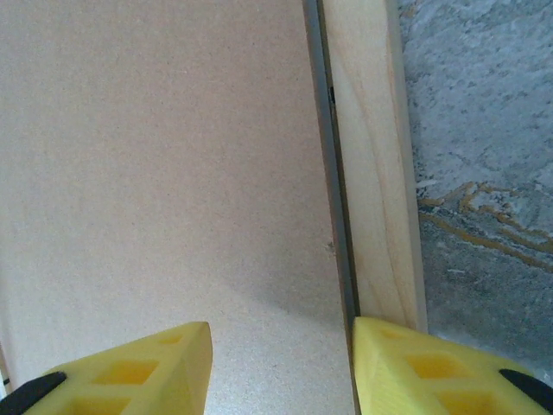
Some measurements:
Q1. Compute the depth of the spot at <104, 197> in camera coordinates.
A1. approximately 6.5 in

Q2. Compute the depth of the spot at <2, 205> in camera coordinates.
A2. approximately 9.4 in

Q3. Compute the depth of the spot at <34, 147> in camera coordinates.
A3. approximately 7.7 in

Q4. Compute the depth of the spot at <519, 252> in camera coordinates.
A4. approximately 3.3 in

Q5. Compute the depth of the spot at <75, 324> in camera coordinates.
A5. approximately 8.2 in

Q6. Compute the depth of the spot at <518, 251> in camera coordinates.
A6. approximately 3.3 in

